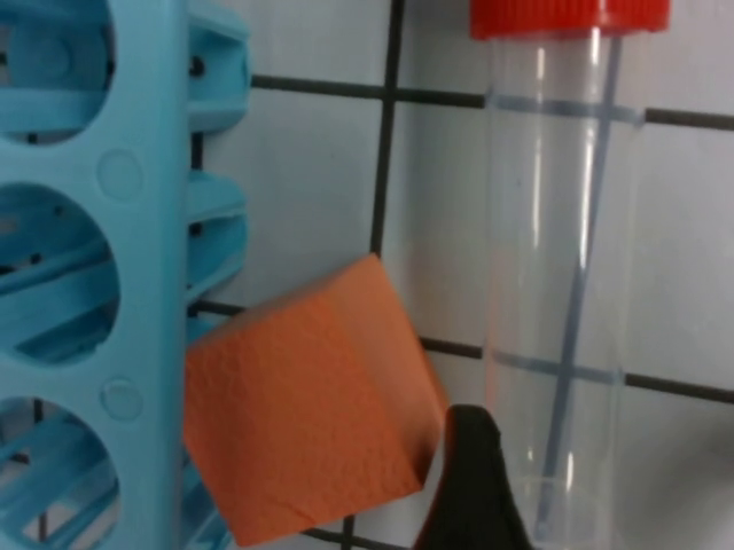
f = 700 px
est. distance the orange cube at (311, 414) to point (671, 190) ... 7.2 centimetres
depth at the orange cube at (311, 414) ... 10.7 centimetres
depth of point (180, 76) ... 8.6 centimetres
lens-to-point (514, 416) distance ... 11.9 centimetres
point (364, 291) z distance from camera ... 11.8 centimetres
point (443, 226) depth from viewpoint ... 13.1 centimetres
